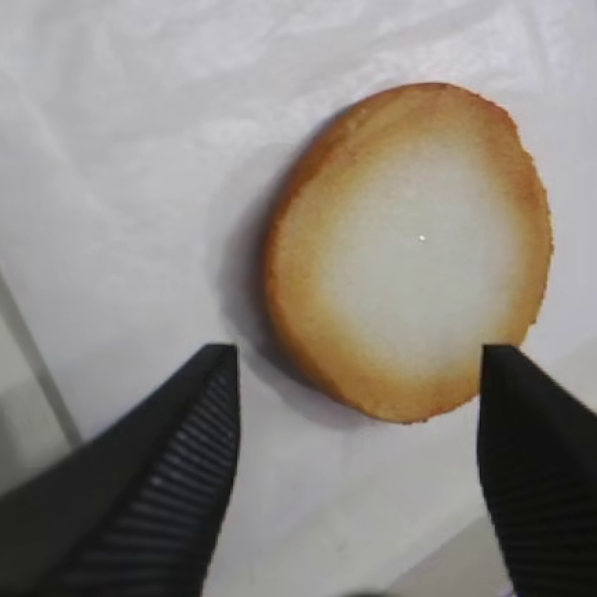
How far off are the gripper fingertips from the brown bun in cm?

7.7 cm

